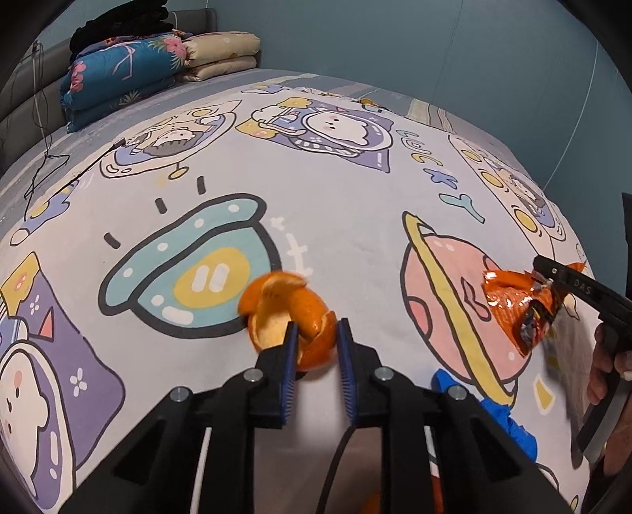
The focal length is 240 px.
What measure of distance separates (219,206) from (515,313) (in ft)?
0.961

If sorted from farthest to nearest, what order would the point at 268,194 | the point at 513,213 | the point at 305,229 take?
the point at 513,213 > the point at 268,194 > the point at 305,229

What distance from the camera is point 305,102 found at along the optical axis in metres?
0.438

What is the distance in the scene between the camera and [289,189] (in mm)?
233

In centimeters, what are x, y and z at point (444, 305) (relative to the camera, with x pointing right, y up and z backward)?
(10.1, -2.9, -17.0)

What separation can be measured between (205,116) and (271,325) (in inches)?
16.94

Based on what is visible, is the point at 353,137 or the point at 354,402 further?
the point at 353,137

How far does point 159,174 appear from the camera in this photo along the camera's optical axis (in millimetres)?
232

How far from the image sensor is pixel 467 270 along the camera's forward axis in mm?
197

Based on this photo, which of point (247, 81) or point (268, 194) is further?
point (247, 81)

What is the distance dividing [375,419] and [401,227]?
18.9cm

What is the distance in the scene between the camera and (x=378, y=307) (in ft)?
0.541

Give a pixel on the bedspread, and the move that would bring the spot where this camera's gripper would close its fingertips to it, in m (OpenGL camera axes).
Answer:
[348,206], offset (0.031, 0.095, -0.097)

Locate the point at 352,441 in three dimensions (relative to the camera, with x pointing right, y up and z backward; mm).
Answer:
(20, -95, -109)

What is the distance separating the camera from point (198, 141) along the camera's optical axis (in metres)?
0.285

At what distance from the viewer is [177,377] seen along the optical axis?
11.6cm

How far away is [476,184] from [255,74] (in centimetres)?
135.7

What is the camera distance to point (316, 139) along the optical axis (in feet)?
1.038
